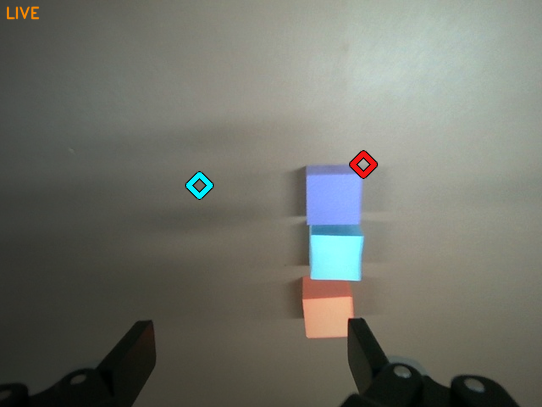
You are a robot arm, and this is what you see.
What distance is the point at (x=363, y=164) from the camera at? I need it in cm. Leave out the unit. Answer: 40.7
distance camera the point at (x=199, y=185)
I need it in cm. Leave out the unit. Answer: 43.6
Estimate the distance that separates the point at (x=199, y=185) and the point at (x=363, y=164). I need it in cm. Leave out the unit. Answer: 21.4
